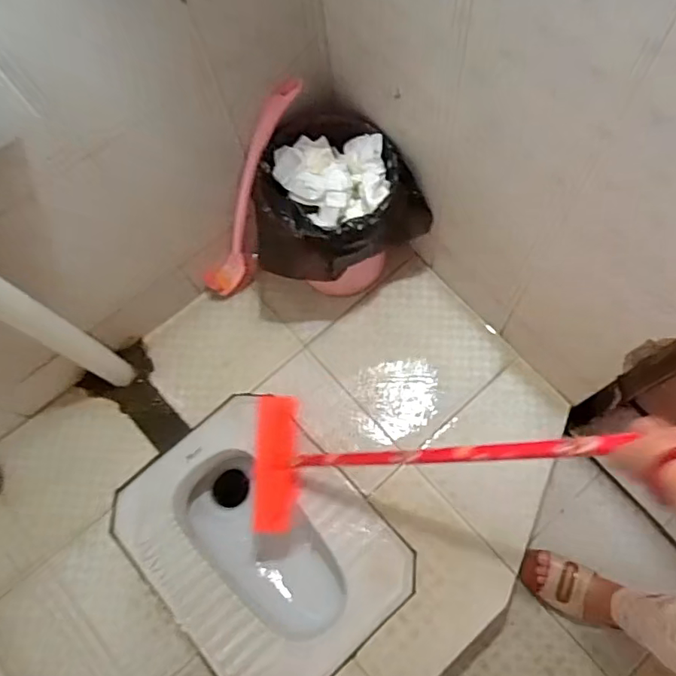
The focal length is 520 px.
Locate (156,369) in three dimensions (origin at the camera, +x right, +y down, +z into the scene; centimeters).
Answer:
(-34.8, 6.7, 105.2)

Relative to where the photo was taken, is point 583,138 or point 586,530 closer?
point 583,138

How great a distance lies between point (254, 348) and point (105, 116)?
474mm

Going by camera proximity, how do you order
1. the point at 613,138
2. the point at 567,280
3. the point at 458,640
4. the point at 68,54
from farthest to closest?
the point at 458,640
the point at 567,280
the point at 68,54
the point at 613,138

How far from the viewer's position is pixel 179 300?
1.084 m

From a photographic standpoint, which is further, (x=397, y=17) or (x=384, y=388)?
(x=384, y=388)

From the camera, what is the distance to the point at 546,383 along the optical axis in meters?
0.965

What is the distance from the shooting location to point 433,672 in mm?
824

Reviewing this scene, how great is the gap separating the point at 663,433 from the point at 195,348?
841 millimetres

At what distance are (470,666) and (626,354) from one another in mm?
670

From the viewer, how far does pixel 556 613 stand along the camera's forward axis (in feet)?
3.072

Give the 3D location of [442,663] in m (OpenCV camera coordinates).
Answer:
(0.177, 0.551, 0.828)

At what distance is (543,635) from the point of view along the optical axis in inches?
36.94

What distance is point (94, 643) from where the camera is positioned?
87.7 centimetres

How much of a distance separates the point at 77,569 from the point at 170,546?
159 millimetres

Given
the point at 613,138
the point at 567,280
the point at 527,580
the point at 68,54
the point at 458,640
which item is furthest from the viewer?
the point at 527,580

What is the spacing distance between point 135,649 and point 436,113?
965 millimetres

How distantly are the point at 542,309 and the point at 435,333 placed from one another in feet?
0.797

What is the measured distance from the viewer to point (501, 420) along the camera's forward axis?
964 millimetres

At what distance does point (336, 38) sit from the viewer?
0.813 meters

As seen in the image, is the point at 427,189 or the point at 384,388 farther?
the point at 384,388

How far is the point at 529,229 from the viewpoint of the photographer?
0.722 m

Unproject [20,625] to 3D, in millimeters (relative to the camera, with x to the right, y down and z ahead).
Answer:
(-525, 483, 885)
